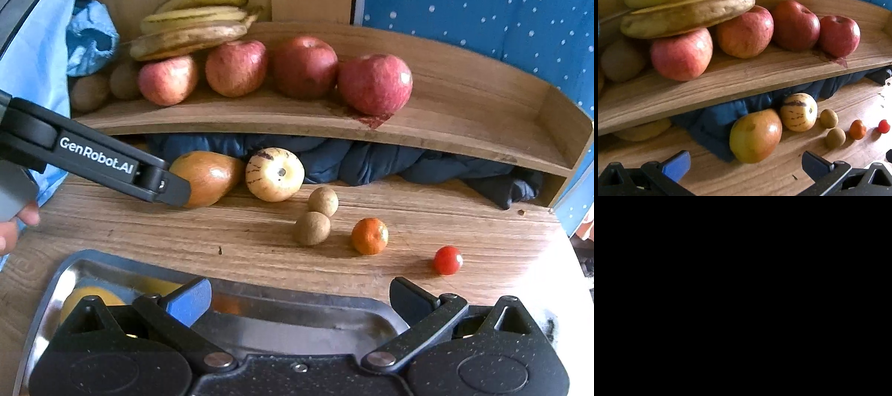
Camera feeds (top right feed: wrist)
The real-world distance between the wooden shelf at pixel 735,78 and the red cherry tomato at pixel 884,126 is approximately 25.0 cm.
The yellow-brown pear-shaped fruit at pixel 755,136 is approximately 6.2 cm in width.
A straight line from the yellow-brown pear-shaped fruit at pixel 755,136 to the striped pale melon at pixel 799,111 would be 6.1 cm long.
